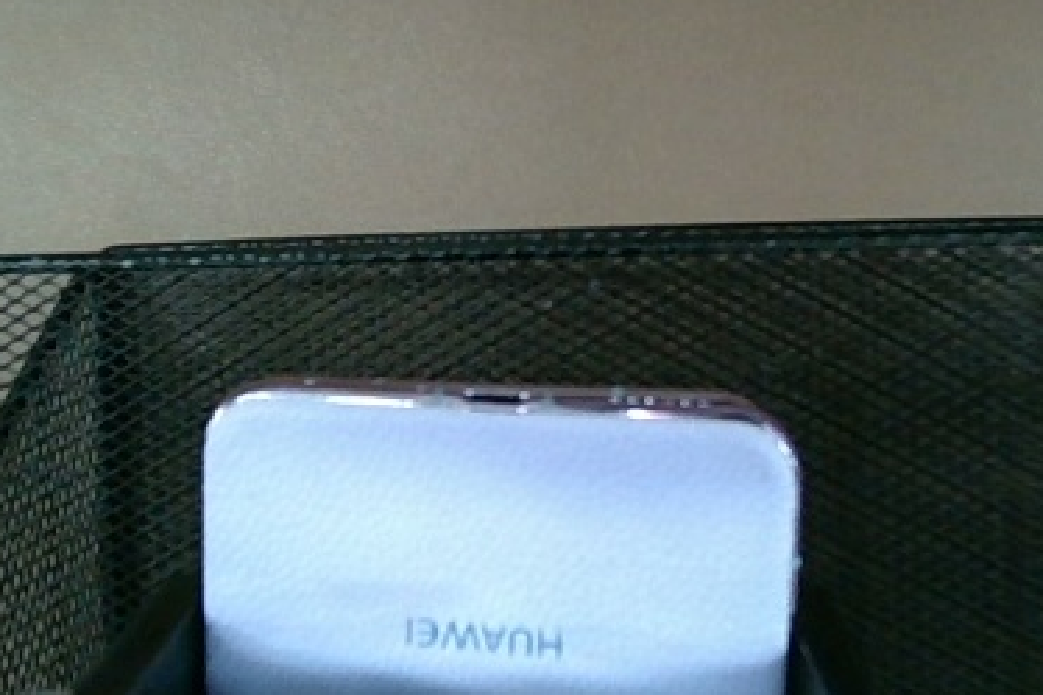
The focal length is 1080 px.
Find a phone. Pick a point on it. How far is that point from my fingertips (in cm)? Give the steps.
Where the fingertips would meet: at (507, 617), depth: about 16.4 cm
Phone: at (500, 609), depth: about 13.6 cm
Ahead = object depth - fingertip depth = 13.6 - 16.4 = -2.8 cm
Right of the fingertips: about 0.1 cm
Down from the fingertips: about -1.1 cm
Distance = sqrt(ahead^2 + right^2 + down^2) = sqrt((-2.8)^2 + 0.1^2 + (-1.1)^2) = 3.0 cm
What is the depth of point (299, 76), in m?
0.258
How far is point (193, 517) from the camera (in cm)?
25.6
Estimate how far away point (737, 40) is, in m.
0.253
